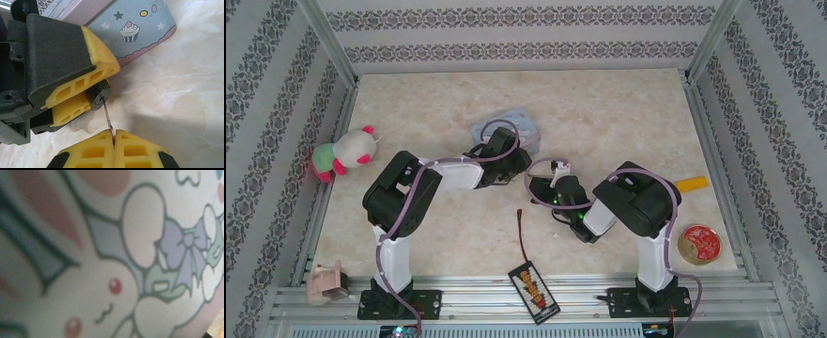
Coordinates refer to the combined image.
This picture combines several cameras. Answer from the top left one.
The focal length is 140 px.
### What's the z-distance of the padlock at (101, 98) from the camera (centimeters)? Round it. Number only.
11

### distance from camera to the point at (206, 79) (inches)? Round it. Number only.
4

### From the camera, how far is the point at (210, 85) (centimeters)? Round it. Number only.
9

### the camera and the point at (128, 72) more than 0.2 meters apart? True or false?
false

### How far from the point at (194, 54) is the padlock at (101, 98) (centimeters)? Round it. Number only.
8

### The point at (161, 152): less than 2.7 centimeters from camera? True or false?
false

